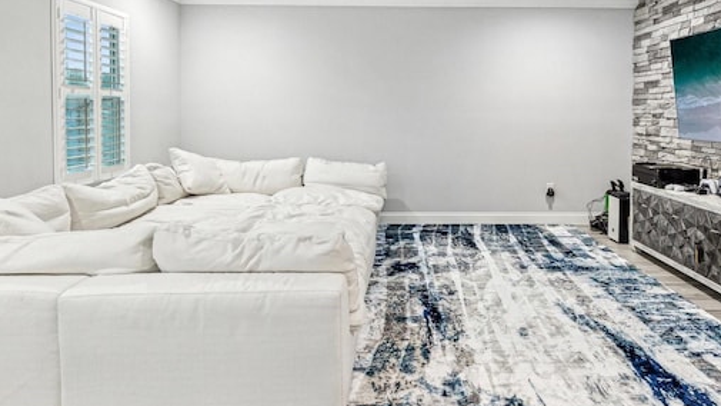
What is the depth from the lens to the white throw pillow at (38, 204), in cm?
306.1
